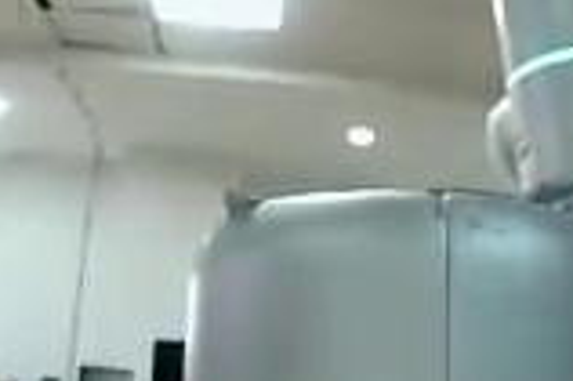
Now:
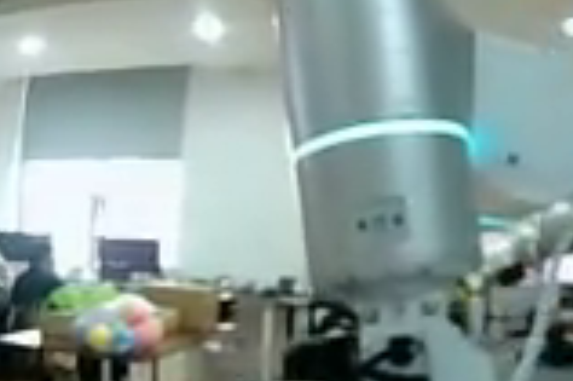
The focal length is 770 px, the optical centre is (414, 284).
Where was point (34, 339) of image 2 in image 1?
out of view
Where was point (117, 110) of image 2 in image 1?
out of view
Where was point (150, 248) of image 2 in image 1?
out of view
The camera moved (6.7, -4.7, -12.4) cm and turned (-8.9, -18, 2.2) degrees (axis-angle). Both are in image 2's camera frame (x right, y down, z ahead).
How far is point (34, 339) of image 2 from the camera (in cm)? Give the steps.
Match in image 1: out of view, so can't triangulate
Depth by eye: about 207.6 cm
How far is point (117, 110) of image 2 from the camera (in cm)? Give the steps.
Match in image 1: out of view, so can't triangulate
Depth by eye: about 513.4 cm
